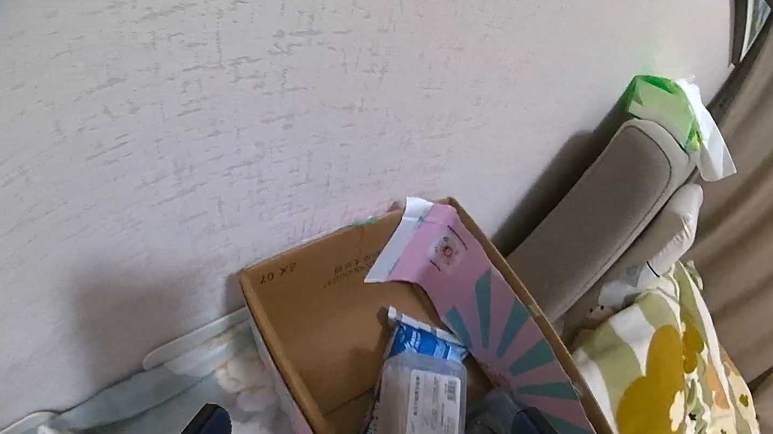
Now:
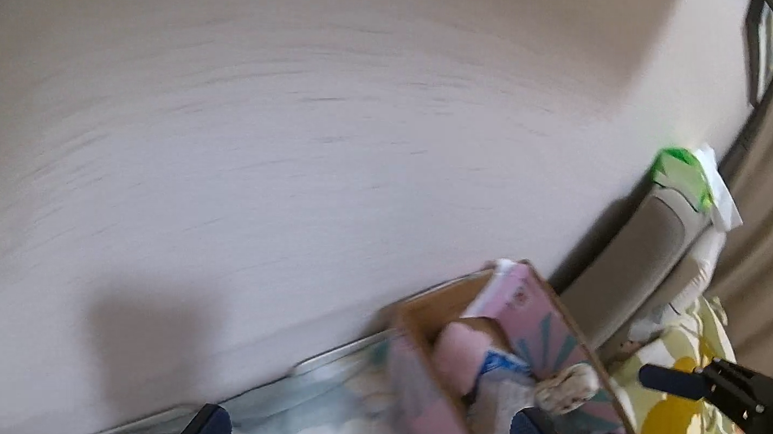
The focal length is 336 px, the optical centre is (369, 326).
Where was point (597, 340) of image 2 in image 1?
[560, 305]
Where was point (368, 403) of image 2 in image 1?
[242, 401]
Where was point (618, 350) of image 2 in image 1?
[587, 317]
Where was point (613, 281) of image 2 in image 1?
[579, 232]
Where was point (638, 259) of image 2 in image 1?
[612, 205]
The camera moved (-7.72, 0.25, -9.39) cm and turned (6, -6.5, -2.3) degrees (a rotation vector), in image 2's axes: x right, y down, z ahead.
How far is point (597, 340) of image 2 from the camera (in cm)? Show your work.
Same point in image 1: (560, 305)
Lens distortion: too large to triangulate
Depth ≈ 44.0 cm
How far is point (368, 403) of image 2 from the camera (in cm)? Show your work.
Same point in image 1: (242, 401)
Lens distortion: too large to triangulate
Depth ≈ 34.6 cm
